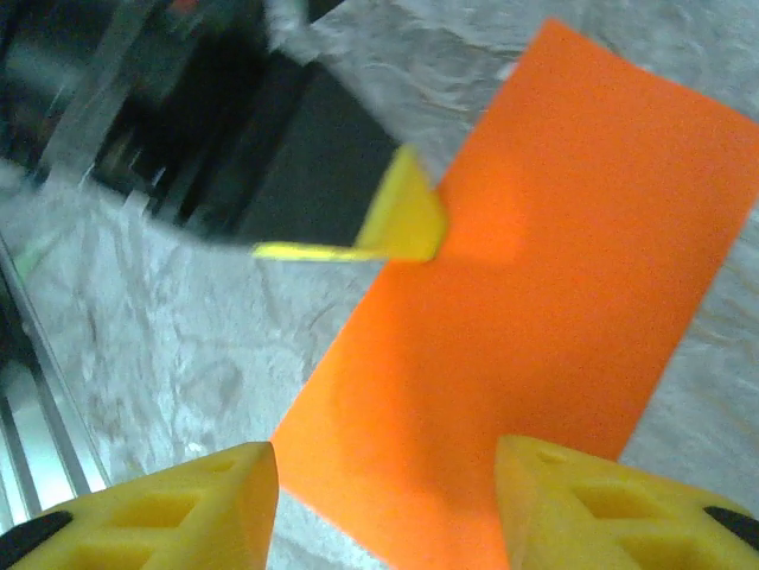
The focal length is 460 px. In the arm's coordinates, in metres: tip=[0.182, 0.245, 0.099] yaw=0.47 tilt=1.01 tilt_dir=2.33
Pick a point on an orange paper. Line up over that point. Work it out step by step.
Orange paper: pixel (599, 189)
Spot straight below the gripper: (476, 489)
Error right in the image ~ 0.059 m
Error up in the image ~ 0.098 m
Image right, in the arm's axes = (cos(yaw), sin(yaw)) = (cos(0.47), sin(0.47)) = (0.892, 0.453)
Image up, in the arm's axes = (-sin(yaw), cos(yaw)) = (-0.453, 0.892)
Move = error right * image right + error up * image up = 0.059 * (0.892, 0.453) + 0.098 * (-0.453, 0.892) = (0.008, 0.114) m
Target = tip + move = (0.182, 0.245) + (0.008, 0.114) = (0.190, 0.359) m
Distance to move = sqrt(0.008**2 + 0.114**2) = 0.114 m
Lined up before the move (within 0.02 m)? 0.114 >= 0.02, so no
